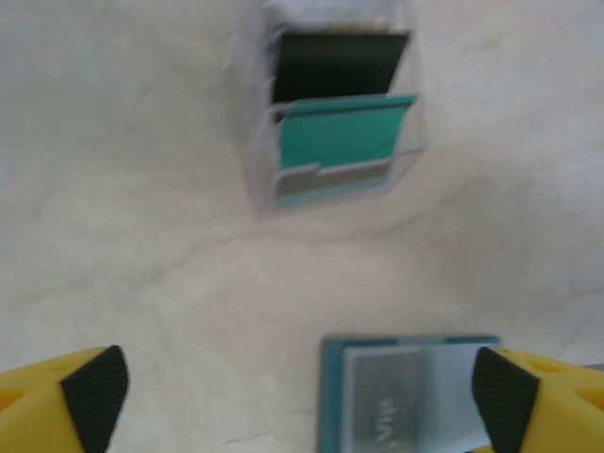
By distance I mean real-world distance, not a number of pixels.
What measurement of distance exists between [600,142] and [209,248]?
41.8 centimetres

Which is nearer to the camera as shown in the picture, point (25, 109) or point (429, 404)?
point (25, 109)

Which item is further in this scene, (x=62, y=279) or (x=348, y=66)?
(x=348, y=66)

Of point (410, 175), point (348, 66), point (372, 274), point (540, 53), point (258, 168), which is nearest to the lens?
point (348, 66)

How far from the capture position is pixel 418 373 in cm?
25.2

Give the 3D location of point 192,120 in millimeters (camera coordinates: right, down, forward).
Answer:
(-62, -65, 223)

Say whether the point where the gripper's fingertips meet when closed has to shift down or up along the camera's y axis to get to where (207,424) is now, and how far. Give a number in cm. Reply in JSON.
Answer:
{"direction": "down", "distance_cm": 7.5}

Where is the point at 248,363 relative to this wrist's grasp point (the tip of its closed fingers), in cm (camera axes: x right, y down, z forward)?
(-2.9, 4.5, 12.5)

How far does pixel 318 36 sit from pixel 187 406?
212mm

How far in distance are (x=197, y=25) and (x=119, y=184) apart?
11.2cm

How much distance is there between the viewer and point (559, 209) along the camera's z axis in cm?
34.5

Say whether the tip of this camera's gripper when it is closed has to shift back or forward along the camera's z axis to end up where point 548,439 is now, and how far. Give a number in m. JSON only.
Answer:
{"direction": "back", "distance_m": 0.025}

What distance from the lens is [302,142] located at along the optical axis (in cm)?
20.8

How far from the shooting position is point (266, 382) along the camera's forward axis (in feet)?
0.72

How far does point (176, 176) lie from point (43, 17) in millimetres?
108

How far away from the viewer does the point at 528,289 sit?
31.6cm

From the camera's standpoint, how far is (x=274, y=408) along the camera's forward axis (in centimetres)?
22.1

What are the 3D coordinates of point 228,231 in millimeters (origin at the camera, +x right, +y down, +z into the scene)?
(-41, 2, 223)

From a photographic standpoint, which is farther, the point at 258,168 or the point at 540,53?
the point at 540,53

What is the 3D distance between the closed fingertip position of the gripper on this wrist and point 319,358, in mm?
151

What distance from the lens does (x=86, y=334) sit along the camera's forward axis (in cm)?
18.8

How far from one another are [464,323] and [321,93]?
0.20 m

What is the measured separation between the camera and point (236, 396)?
213 millimetres

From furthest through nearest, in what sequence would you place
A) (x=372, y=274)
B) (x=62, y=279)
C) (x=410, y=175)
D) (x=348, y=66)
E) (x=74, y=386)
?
1. (x=410, y=175)
2. (x=372, y=274)
3. (x=348, y=66)
4. (x=62, y=279)
5. (x=74, y=386)

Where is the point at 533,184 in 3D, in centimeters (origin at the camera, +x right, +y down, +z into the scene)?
(21.6, -3.9, 33.5)

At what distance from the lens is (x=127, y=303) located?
19.8 centimetres

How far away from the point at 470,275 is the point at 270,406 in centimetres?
18.4
